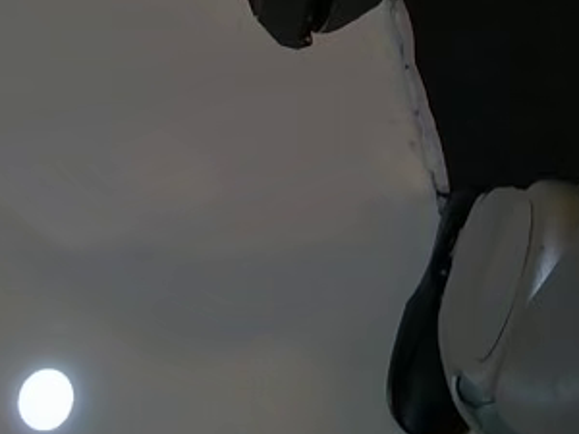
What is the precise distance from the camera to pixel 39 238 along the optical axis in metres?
0.624

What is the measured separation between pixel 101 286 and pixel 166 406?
4.19 inches

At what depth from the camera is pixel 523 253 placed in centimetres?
30.4

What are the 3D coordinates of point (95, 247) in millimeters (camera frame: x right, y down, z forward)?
(-158, 25, 621)

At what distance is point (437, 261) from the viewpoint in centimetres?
55.4

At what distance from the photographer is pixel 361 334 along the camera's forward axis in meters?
0.603

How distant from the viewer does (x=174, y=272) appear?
24.21 inches

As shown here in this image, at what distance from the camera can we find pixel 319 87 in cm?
63.9

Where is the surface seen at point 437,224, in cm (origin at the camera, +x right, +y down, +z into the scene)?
(11.5, 0.5, 61.3)

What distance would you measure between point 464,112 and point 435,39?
6.8 cm

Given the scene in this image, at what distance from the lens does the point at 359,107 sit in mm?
634

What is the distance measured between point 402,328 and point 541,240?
0.948 ft

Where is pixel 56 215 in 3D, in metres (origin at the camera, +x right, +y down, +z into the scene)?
(-0.193, -0.002, 0.627)

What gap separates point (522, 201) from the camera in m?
0.322

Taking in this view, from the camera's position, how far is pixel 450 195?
60.5 centimetres
